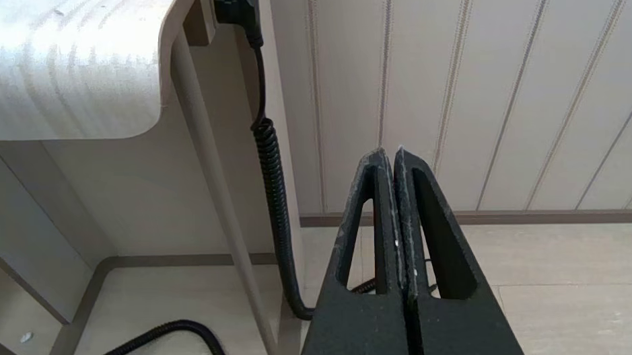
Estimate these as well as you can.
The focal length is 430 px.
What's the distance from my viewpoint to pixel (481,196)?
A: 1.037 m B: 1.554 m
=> A
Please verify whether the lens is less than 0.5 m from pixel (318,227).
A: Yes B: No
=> B
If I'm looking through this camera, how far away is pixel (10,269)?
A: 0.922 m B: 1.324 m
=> A
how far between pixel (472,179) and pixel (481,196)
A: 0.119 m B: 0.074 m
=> B
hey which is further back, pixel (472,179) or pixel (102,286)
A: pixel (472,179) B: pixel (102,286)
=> B
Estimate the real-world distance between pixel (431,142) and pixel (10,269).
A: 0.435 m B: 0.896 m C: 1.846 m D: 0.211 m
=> B
